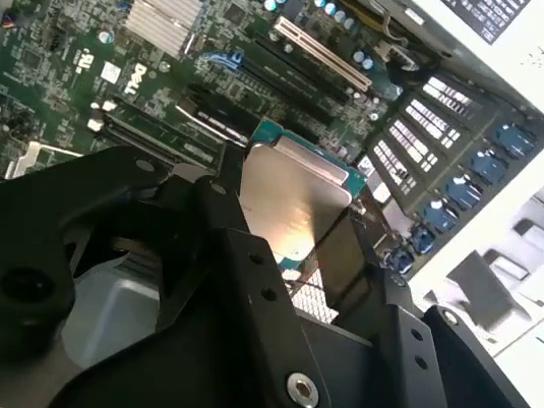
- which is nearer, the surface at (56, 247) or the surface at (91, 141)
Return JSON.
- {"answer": "surface at (56, 247)"}
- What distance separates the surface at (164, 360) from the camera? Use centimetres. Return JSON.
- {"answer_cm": 6.6}
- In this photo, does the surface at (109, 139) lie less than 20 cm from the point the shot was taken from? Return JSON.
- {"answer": false}
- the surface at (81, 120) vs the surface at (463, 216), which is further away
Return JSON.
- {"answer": "surface at (81, 120)"}
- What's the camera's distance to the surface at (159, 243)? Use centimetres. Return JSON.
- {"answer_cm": 10.6}
